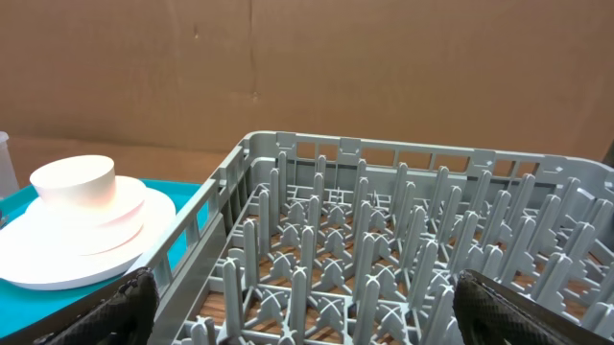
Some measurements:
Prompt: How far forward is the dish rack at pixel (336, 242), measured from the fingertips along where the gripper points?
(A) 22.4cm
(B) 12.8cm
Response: A

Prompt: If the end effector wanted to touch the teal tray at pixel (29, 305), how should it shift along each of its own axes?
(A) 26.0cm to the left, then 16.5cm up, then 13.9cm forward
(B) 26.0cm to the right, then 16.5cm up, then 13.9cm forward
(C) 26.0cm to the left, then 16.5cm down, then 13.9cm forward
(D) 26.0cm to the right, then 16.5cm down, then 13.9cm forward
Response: C

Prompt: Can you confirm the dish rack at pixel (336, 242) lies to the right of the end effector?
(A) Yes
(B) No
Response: A

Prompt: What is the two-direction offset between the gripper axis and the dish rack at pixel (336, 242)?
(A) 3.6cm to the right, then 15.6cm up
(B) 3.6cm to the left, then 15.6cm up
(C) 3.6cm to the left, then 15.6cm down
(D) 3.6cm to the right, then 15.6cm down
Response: D

